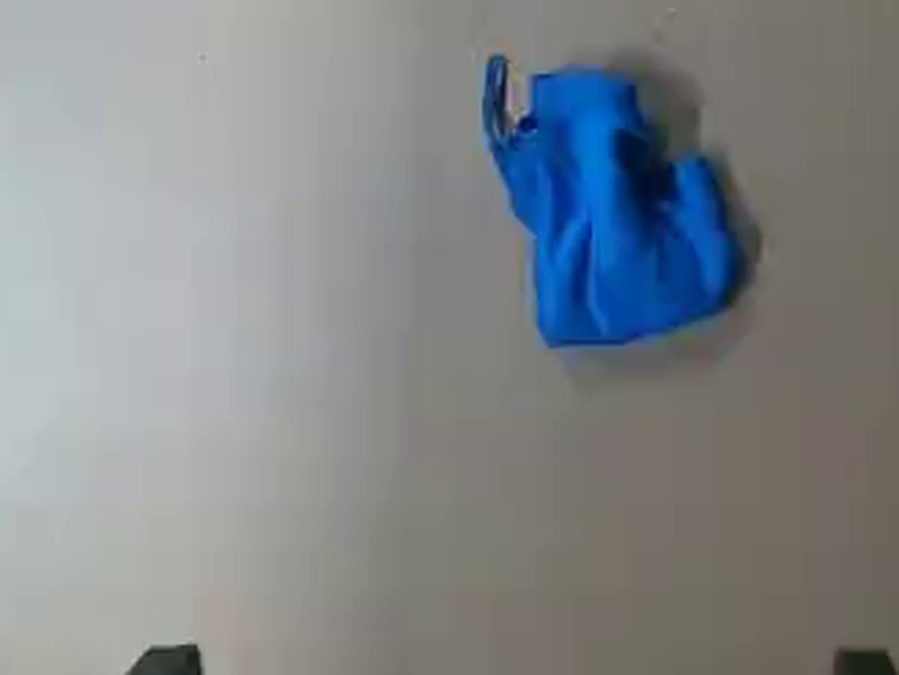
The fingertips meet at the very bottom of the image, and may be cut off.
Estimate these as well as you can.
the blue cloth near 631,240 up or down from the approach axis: up
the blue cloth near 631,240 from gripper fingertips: 38.6 cm
